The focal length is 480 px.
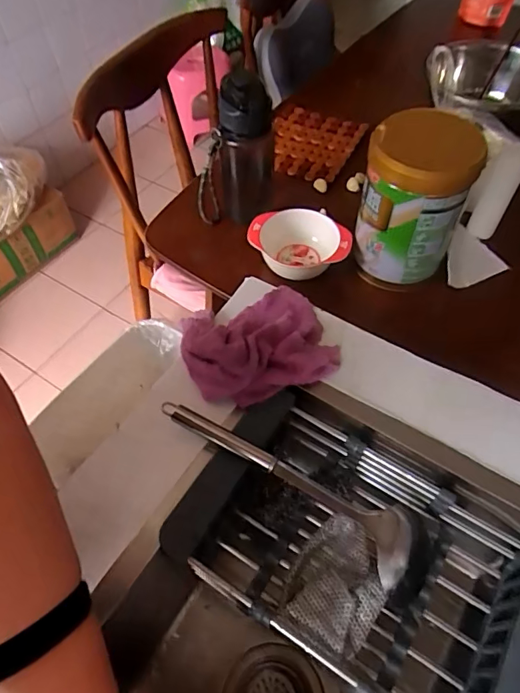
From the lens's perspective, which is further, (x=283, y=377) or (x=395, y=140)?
(x=395, y=140)

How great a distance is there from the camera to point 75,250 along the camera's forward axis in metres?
1.962

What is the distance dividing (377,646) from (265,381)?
0.901ft

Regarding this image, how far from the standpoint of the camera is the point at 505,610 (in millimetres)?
451

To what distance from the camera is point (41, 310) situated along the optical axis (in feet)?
5.984

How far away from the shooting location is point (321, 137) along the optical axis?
92.3cm

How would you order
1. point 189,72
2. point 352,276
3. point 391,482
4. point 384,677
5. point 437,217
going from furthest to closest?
point 189,72 → point 352,276 → point 437,217 → point 391,482 → point 384,677

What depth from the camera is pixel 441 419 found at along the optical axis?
0.517m

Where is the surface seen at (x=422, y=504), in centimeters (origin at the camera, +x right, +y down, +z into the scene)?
(17.1, 16.7, 50.2)

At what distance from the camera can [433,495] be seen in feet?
1.562

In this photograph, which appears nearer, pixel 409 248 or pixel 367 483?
pixel 367 483

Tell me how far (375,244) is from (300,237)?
0.127 meters

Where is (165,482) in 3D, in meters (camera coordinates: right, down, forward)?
(-0.092, 0.131, 0.462)

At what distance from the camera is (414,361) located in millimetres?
541

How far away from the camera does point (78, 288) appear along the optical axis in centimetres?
182.7

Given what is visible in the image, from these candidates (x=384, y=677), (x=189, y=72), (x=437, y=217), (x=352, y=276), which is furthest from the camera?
(x=189, y=72)

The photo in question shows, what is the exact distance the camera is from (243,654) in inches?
21.65

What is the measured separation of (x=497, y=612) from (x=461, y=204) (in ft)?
1.461

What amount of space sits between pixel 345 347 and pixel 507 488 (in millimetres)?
213

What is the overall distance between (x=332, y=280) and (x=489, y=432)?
318 millimetres

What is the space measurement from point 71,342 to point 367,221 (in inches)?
57.06

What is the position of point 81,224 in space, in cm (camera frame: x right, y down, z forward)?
(-77.5, -52.7, 206.5)

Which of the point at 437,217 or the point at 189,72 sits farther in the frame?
the point at 189,72
